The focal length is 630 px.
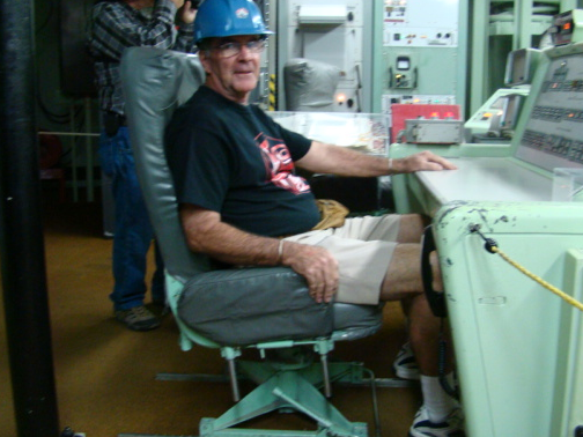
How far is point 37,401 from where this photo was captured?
1.60m

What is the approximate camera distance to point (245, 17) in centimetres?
163

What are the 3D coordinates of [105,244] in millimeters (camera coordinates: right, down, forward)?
(-1247, 175, 4279)

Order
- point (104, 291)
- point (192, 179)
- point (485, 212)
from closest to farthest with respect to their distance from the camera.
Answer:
point (485, 212) → point (192, 179) → point (104, 291)

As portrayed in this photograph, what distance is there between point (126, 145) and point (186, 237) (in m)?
1.16

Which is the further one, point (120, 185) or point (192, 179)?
point (120, 185)

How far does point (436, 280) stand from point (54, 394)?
104 centimetres

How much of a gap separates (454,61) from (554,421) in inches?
143

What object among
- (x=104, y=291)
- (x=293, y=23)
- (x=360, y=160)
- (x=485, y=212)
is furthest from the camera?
(x=293, y=23)

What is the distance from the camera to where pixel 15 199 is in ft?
4.92

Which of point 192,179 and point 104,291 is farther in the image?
point 104,291

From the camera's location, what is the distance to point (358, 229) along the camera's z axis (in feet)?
6.34

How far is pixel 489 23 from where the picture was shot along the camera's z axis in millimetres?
4629

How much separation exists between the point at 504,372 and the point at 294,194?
2.76 ft

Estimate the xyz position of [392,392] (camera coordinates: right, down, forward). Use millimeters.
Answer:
(332, 571, 2051)

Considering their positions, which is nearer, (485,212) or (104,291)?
(485,212)

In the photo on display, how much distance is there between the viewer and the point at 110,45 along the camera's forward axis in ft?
8.20

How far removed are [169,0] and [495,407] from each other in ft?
6.82

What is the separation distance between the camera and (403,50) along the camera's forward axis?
4297 millimetres

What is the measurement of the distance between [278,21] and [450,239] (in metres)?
3.55

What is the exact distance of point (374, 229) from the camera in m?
1.94

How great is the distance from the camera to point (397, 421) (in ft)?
6.14

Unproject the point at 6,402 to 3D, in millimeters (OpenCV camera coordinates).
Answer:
(-905, 586, 2034)
